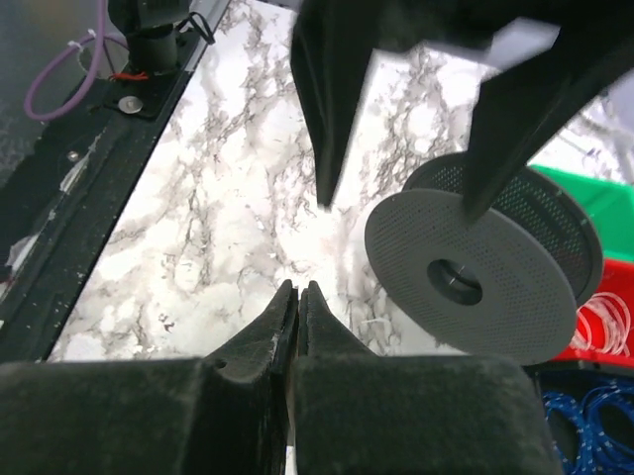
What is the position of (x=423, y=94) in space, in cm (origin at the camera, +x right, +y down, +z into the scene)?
(17.0, -24.1, 63.7)

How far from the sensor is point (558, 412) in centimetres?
41.2

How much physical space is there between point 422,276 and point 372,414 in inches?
14.17

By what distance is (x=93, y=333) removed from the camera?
37.0 cm

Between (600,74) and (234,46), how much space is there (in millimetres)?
580

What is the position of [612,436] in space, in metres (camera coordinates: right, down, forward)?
(0.314, 0.211, 0.413)

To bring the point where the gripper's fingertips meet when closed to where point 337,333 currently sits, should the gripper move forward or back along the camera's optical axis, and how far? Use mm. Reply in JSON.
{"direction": "back", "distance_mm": 56}

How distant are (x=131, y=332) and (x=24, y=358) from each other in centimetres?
9.1

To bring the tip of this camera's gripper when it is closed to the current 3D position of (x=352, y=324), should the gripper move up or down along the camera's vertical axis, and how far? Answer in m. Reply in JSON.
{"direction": "down", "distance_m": 0.072}

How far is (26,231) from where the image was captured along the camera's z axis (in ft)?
1.323

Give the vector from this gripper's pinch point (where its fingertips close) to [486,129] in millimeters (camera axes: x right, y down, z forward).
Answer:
(88, -74, 40)

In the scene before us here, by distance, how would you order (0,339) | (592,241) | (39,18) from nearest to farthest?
1. (592,241)
2. (0,339)
3. (39,18)

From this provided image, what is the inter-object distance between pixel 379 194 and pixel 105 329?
1.162 feet

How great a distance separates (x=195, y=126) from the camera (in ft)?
1.698

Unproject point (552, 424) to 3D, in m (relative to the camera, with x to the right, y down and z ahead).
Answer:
(0.246, 0.195, 0.407)

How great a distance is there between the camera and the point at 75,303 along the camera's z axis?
383 millimetres

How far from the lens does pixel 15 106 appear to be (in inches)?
18.76

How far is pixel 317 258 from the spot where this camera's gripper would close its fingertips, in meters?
0.305

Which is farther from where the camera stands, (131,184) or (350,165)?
(350,165)

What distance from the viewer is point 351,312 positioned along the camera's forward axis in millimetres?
430

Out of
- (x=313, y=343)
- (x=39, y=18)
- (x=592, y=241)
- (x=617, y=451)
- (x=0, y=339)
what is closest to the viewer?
(x=313, y=343)

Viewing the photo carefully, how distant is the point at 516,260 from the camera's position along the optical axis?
285 mm

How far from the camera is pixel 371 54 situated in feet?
0.437

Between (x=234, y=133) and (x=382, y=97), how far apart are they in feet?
0.814

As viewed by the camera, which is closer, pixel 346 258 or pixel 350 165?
pixel 346 258

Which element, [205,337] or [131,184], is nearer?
[205,337]

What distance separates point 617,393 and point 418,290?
0.245 m
